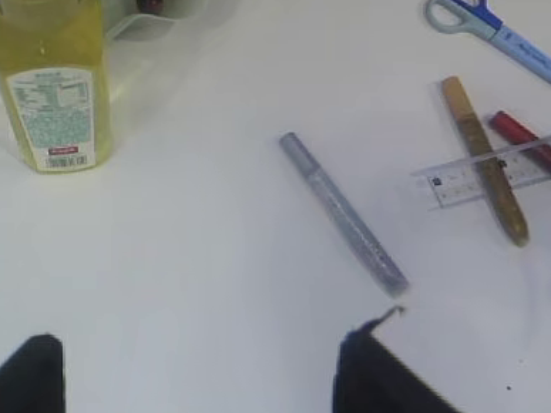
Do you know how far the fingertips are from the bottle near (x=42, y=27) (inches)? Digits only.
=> 9.7
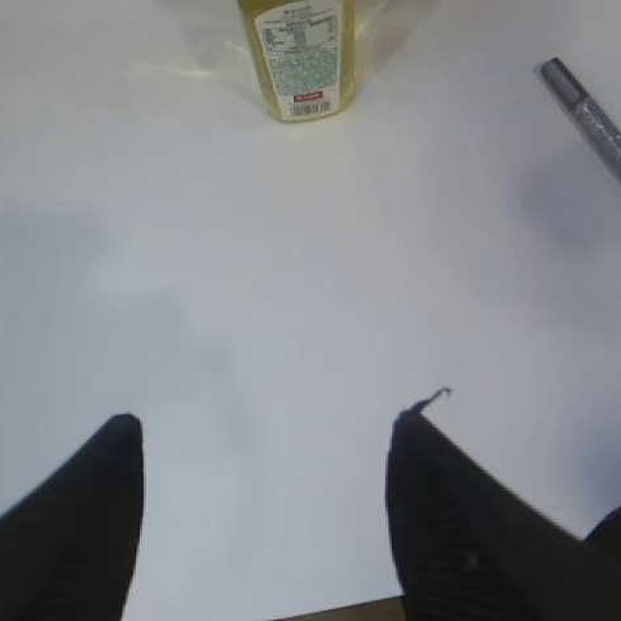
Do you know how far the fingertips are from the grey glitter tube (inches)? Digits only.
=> 14.3
